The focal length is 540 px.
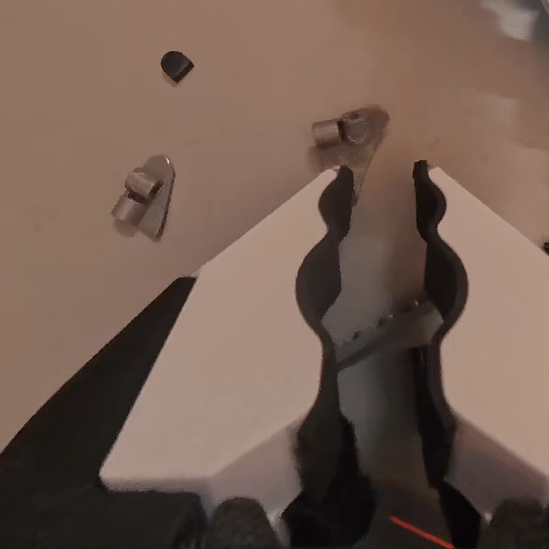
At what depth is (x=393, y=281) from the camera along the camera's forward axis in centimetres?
15.7

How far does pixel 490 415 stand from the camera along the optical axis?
0.223 feet

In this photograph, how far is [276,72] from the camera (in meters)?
0.17

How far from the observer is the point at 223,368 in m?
0.08

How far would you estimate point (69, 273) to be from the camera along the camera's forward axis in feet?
0.58

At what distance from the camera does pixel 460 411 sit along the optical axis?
6.9 cm

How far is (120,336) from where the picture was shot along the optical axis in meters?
0.09

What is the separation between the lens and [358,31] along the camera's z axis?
0.525ft

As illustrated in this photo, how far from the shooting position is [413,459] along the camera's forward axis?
155 millimetres
